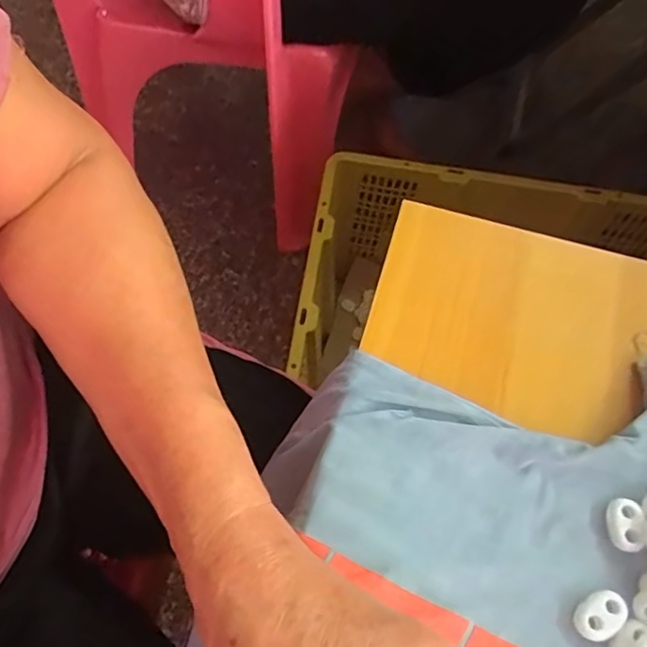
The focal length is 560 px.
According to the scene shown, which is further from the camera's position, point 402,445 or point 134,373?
point 402,445

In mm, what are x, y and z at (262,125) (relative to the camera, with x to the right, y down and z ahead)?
(-115, -355, 1074)

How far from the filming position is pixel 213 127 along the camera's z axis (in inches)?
43.27

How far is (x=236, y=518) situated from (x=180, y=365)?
0.240ft

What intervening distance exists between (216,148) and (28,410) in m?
0.888

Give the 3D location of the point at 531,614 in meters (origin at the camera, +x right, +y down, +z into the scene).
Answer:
(0.085, 0.120, 0.227)

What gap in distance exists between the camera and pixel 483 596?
0.748 ft

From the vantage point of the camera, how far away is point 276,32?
0.654 metres

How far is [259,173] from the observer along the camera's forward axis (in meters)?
1.095

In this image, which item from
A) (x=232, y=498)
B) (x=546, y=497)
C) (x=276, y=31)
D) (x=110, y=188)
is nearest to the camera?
(x=232, y=498)

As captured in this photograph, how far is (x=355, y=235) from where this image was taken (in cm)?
83.0

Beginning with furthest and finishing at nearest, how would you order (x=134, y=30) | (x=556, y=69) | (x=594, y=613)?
1. (x=556, y=69)
2. (x=134, y=30)
3. (x=594, y=613)

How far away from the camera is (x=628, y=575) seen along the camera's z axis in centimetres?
23.8

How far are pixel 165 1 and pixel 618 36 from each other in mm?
713

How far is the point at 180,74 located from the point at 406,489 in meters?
1.029

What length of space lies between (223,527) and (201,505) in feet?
0.040

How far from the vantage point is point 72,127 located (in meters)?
0.272

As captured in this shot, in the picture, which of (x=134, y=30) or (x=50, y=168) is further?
(x=134, y=30)

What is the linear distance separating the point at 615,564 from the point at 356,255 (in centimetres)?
65.5

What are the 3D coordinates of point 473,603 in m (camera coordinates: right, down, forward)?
(0.062, 0.116, 0.227)

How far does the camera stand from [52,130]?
261 millimetres

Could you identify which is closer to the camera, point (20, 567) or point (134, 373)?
point (134, 373)

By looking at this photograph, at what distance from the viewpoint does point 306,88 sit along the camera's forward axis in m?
0.753
